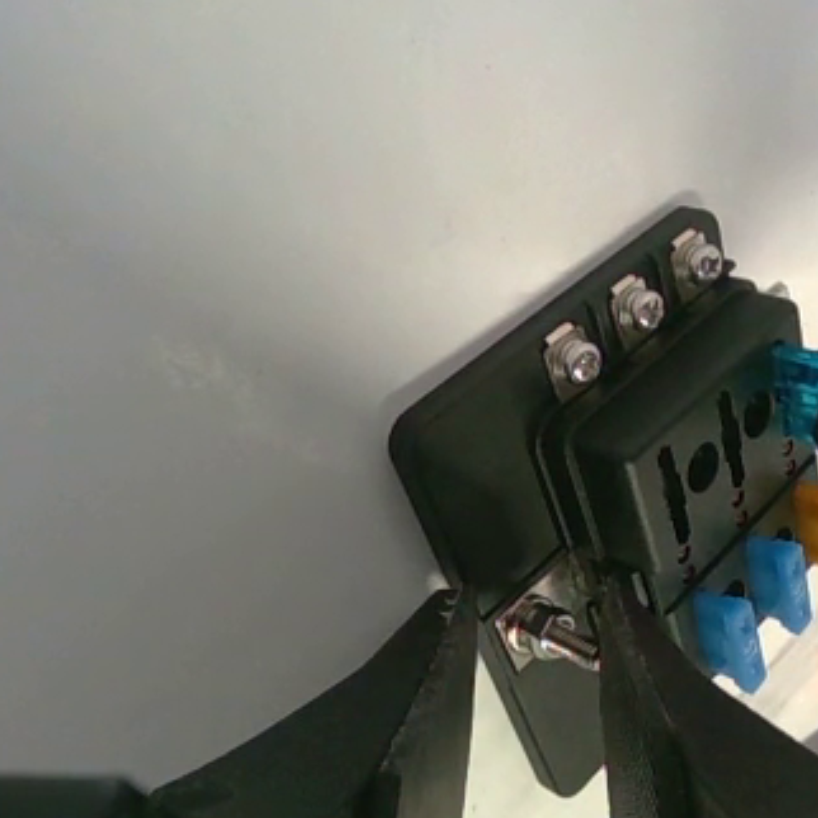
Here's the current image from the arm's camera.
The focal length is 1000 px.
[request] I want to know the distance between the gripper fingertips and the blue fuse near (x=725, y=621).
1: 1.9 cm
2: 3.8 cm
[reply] 2
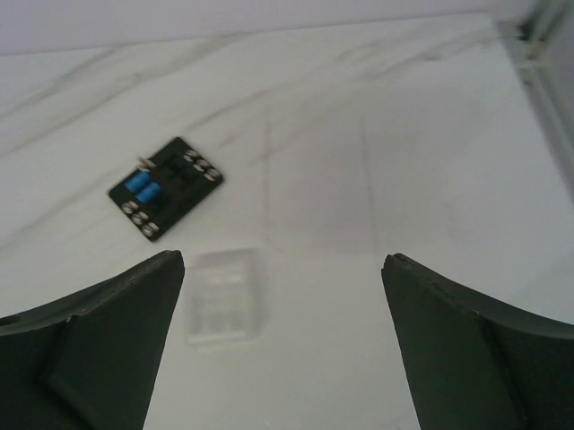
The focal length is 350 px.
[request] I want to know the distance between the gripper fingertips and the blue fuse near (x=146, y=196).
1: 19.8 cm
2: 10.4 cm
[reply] 1
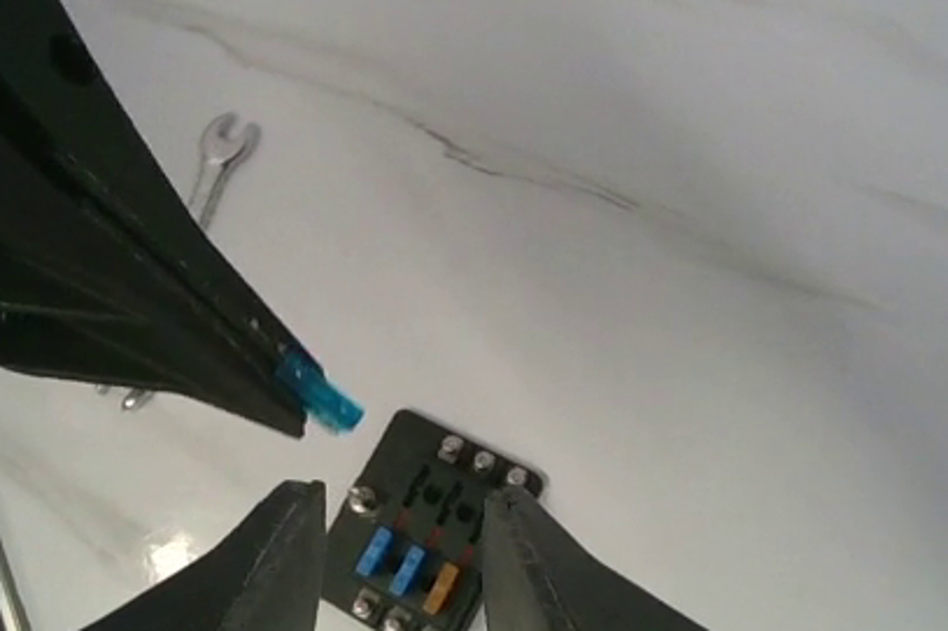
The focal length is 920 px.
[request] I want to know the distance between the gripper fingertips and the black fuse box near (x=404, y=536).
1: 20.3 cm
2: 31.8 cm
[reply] 1
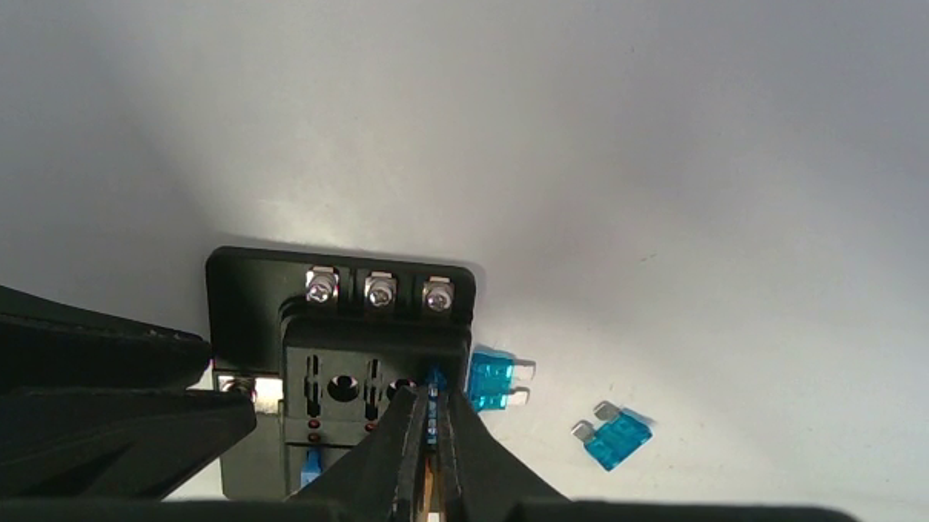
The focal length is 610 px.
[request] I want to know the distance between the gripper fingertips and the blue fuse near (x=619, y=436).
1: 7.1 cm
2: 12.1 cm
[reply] 1
